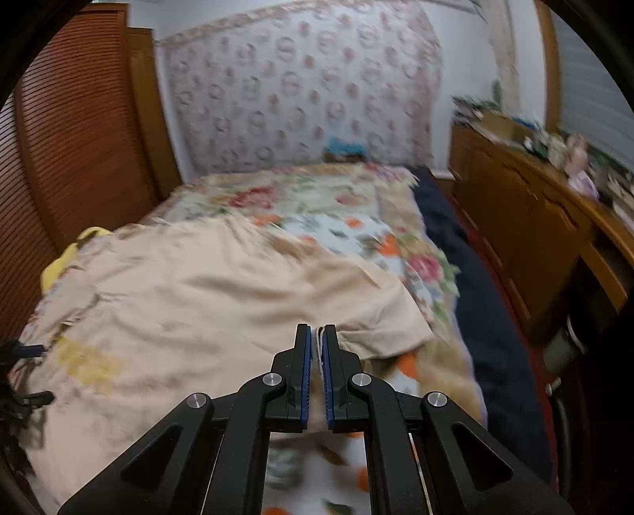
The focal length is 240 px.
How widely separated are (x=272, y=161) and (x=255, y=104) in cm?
53.8

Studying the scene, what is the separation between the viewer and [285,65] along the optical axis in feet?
4.591

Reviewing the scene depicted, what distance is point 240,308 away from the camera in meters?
0.238

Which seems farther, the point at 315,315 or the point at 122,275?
the point at 122,275

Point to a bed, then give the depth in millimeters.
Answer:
(396,254), 294 millimeters

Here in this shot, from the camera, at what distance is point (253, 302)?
241mm

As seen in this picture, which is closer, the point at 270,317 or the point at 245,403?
the point at 245,403

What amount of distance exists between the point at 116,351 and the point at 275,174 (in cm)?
126.7

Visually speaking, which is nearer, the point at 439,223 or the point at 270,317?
the point at 270,317

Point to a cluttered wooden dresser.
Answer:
(527, 214)

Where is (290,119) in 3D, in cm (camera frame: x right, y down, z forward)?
(-20.1, -122.0, 171.4)

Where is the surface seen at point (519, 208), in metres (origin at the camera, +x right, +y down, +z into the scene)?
(1.007, -0.302, 0.863)

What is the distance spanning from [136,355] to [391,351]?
0.867 feet

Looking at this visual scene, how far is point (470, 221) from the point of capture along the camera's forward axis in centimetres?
145.3

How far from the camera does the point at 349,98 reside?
155.3 centimetres

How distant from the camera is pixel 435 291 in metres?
0.575

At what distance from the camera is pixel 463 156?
1424 mm

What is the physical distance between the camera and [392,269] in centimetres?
27.2

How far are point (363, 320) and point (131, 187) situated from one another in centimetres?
140.7
